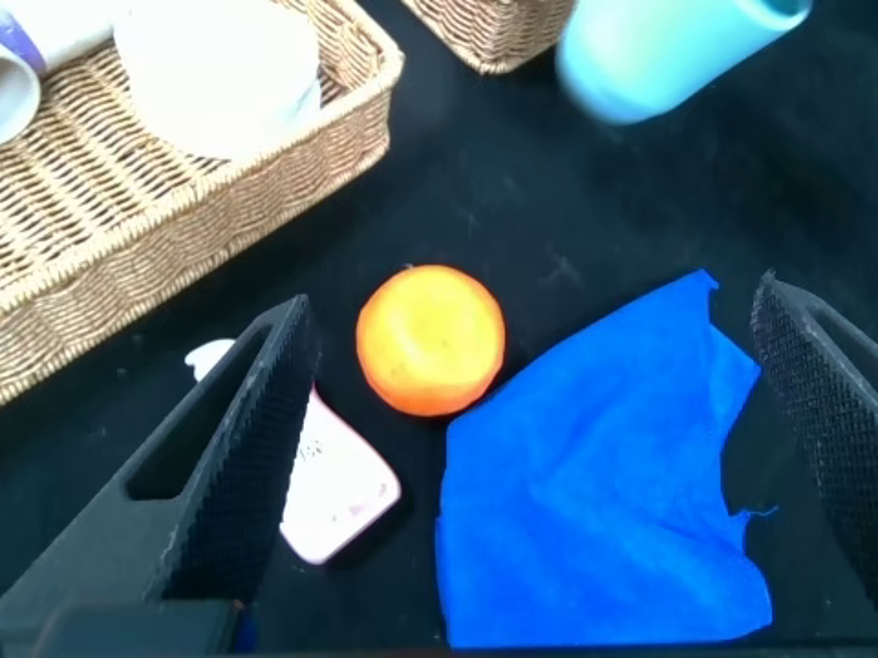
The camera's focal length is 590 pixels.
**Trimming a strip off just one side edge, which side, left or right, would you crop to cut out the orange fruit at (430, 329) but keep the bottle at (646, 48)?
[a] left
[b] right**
a

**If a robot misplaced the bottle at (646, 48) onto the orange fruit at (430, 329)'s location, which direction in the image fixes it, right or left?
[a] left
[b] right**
b

